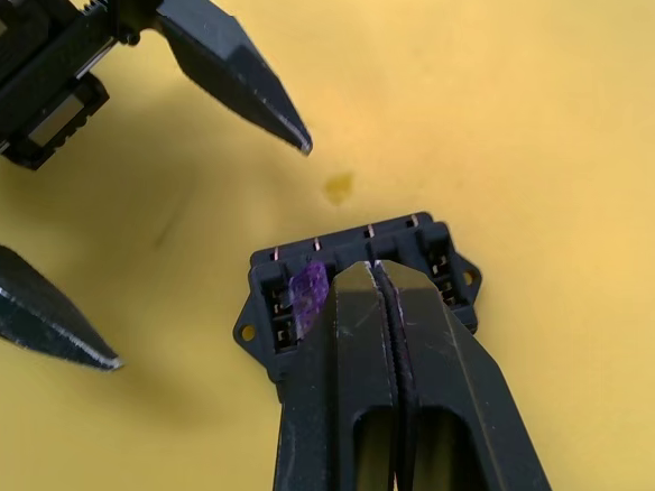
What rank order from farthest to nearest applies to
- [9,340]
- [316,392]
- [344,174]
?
[344,174], [9,340], [316,392]

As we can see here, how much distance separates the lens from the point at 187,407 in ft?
0.493

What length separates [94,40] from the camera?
13.7cm

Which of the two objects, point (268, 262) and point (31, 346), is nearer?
point (31, 346)

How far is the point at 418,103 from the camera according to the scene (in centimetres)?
18.1

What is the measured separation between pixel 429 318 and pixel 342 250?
70 millimetres

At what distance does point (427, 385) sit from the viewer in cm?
6.0

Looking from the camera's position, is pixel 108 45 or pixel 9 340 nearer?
pixel 9 340

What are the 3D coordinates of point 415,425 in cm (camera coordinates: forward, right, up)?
(5.9, 1.2, -2.4)

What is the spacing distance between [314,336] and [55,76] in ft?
0.404

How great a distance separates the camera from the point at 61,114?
14.4cm

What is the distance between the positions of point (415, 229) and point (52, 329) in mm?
105

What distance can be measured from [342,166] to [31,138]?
4.16 inches

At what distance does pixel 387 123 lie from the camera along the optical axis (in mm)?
179

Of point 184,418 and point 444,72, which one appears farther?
point 444,72

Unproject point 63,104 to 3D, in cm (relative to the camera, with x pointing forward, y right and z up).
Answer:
(14.2, -8.5, 4.6)

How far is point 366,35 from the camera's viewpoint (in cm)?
18.8

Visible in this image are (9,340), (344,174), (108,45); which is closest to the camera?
(9,340)

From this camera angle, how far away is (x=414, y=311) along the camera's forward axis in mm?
72

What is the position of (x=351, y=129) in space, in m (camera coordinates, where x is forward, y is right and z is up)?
(0.178, 0.010, 0.047)

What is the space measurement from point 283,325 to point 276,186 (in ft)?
0.183

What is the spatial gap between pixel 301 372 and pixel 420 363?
17mm

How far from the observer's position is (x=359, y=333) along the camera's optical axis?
6.7 cm
